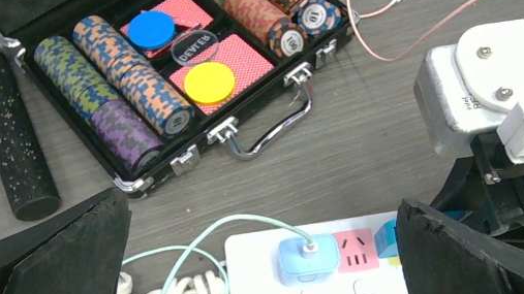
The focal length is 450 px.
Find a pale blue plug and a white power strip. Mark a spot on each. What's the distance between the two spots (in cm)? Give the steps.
Pale blue plug: pixel (303, 267), depth ≈ 30.9 cm
White power strip: pixel (361, 293), depth ≈ 34.1 cm
Difference in the image plane ≈ 5.5 cm
Depth difference = 34.1 − 30.9 = 3.2 cm
Straight-line distance = √(difference in the image plane² + depth difference²) = √(5.5² + 3.2²) = 6.4 cm
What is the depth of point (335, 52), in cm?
49.2
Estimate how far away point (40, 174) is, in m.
0.393
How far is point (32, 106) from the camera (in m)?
0.456
